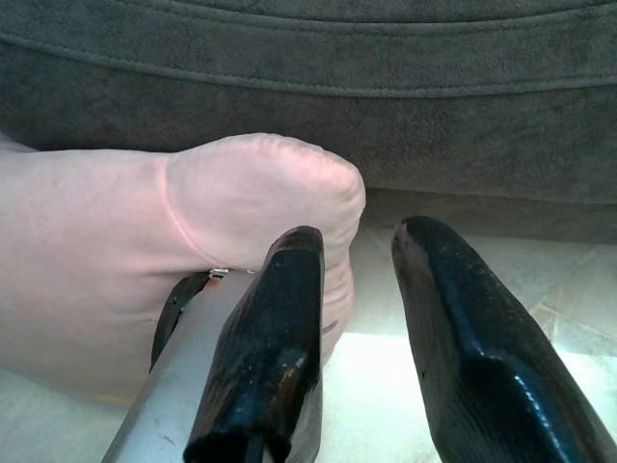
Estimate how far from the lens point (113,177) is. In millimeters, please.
I'd estimate 269 mm.
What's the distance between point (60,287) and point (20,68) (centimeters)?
roughly 14.2 cm
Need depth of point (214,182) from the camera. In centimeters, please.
Roughly 25.8 cm from the viewpoint.
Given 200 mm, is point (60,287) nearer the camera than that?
nope
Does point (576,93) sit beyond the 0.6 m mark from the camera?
nope
